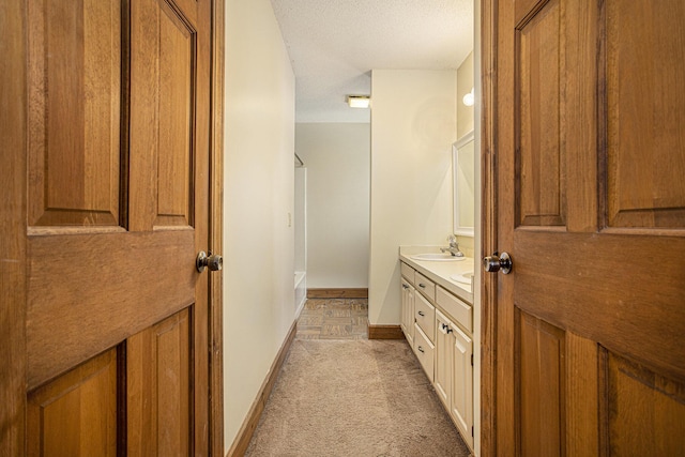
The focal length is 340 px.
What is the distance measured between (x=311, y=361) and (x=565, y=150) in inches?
91.5

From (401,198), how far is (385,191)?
0.17m

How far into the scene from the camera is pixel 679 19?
0.49 metres

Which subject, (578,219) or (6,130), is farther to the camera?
(578,219)

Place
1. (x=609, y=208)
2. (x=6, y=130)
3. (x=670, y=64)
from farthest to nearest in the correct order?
(x=609, y=208) > (x=670, y=64) > (x=6, y=130)

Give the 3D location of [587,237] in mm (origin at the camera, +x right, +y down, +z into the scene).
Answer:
(475, 17, 651)

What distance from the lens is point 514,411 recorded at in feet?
3.01

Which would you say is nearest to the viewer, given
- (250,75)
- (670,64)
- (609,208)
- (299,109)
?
(670,64)

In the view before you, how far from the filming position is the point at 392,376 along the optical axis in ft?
7.65

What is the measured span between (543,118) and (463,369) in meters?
1.15

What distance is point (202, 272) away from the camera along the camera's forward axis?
98 cm

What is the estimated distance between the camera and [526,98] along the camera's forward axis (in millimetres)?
882

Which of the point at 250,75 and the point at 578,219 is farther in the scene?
the point at 250,75

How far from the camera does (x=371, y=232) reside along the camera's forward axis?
313cm

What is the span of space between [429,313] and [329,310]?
2.16 metres

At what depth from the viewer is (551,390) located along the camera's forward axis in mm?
760

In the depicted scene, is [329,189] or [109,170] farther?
[329,189]

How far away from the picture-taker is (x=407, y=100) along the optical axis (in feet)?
10.1

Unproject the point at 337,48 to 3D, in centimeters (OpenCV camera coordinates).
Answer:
(-4, -145, 270)

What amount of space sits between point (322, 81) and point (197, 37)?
2612 mm

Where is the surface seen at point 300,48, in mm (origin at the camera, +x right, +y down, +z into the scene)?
(-341, -1448, 2699)

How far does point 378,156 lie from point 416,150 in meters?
0.36

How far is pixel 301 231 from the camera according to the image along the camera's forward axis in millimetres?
4699
